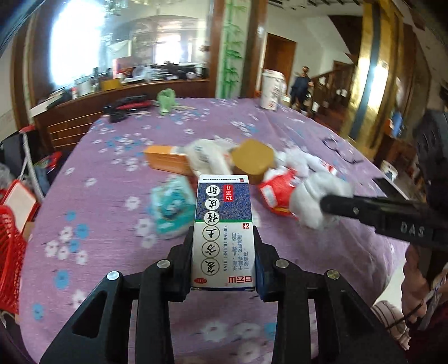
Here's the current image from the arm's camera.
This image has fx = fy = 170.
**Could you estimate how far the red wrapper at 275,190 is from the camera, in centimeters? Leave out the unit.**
24.5

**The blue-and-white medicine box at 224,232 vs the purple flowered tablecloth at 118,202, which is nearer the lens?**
blue-and-white medicine box

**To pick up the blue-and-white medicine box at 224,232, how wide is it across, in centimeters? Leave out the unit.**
3.4

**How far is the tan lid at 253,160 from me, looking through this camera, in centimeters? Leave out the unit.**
26.6

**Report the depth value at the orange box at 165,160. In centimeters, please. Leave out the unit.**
26.4

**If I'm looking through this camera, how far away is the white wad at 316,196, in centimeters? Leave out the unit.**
14.6

